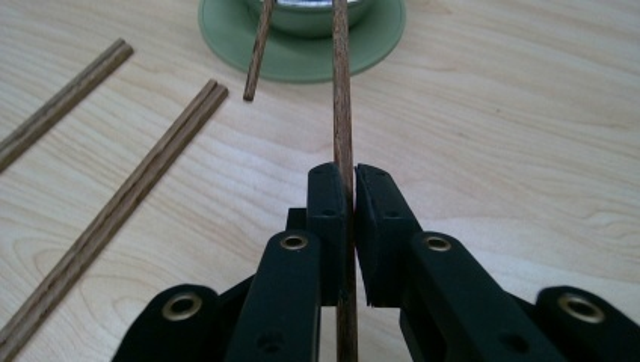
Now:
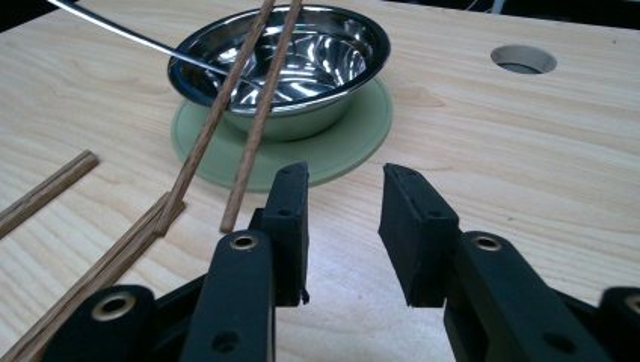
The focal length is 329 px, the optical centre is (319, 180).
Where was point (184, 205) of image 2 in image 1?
[227, 93]
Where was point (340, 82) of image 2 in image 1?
out of view
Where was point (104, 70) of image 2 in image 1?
out of view
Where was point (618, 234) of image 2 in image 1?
[575, 124]
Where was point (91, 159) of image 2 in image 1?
[127, 48]
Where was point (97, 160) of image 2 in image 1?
[132, 50]
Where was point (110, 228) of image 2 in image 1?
[163, 110]
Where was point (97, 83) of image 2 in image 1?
out of view
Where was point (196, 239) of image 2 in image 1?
[242, 119]
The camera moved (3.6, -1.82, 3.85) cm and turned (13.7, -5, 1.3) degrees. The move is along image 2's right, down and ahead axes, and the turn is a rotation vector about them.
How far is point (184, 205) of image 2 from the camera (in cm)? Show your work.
Match in image 1: (227, 93)
Lens distortion: small
Corrected for the turn = (227, 93) rotated by (-13.7, 5, -1.3) degrees = (259, 176)
Shift in x = 259 - 184 = 75 px
Pixels from centre = 259 - 319 = -60 px
Depth = (focal length · move right - pixels from centre · move ahead) / shift = (329 · 3.6 - (-60) · 3.85) / 75 = (1184.4 - (-231)) / 75 = 1415.4 / 75 = 18.9 cm
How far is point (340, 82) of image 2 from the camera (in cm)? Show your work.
Match in image 1: out of view, so can't triangulate
Estimated depth ≈ 23.2 cm
